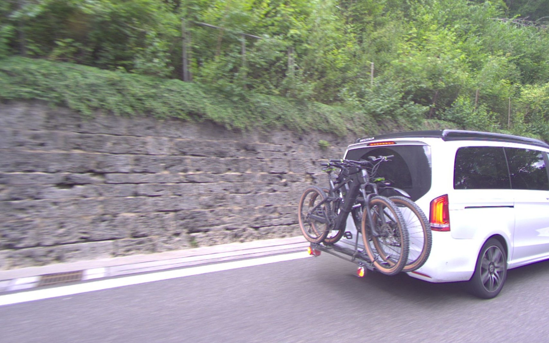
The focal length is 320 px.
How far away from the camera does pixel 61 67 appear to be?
5167mm

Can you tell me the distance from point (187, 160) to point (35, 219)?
234 centimetres

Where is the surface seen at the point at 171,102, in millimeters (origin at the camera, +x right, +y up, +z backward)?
(-1889, 1227, -5875)

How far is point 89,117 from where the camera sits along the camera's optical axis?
17.2ft

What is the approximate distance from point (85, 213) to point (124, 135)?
1338 mm

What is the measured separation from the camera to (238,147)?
6388mm

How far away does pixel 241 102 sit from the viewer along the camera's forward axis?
259 inches

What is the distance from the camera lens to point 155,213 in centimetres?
534

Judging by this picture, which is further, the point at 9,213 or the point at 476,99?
the point at 476,99

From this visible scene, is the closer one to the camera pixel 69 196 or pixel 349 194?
pixel 349 194

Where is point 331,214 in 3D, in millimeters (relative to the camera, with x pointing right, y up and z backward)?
(530, -378, -2903)

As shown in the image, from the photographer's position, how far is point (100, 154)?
515 cm

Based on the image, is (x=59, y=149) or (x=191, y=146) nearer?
(x=59, y=149)

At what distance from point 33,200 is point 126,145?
4.87ft

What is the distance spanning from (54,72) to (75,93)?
41cm

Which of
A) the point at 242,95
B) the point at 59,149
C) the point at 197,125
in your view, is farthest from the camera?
the point at 242,95

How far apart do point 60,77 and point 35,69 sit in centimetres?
33

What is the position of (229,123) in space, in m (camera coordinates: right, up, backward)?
(-0.90, 0.93, -6.36)

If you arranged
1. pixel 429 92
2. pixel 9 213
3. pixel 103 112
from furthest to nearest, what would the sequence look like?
pixel 429 92, pixel 103 112, pixel 9 213

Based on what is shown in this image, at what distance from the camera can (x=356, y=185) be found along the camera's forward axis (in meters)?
2.80

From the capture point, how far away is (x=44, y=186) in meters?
4.75

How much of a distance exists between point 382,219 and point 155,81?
15.8 feet

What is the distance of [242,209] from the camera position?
310cm
